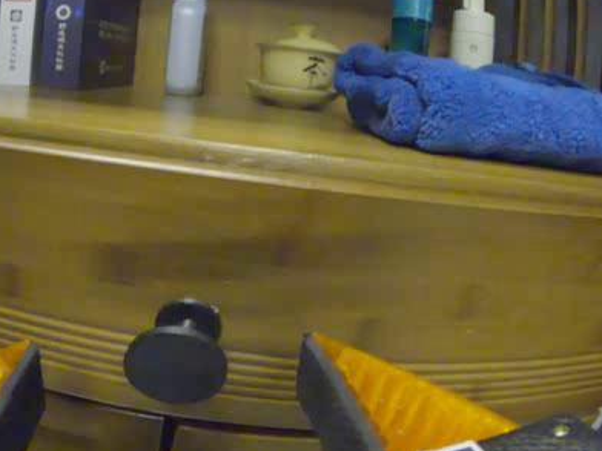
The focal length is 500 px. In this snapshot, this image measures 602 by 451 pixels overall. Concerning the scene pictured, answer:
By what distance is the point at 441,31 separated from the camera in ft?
1.690

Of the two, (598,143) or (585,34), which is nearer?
(598,143)

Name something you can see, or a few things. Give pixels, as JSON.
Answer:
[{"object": "counter", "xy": [100, 117]}]

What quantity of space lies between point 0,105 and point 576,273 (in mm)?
308

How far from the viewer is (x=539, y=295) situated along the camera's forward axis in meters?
0.218

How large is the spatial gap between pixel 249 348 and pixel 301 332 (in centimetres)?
2.4

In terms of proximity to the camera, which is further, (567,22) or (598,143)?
(567,22)

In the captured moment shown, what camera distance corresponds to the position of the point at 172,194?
185 mm

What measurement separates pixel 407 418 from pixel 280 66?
36.9 centimetres

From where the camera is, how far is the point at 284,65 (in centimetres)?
41.1

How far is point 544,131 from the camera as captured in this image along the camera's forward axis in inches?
9.56

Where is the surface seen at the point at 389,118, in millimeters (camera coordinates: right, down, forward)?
(49, -63, 263)

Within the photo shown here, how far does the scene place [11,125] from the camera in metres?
0.183

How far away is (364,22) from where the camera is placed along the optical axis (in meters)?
0.509

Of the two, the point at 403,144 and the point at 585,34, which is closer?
the point at 403,144

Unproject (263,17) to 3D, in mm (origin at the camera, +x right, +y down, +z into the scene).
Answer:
(-32, -254, 498)

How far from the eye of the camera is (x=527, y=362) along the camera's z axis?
0.760 ft

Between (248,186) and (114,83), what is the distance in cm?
32.5
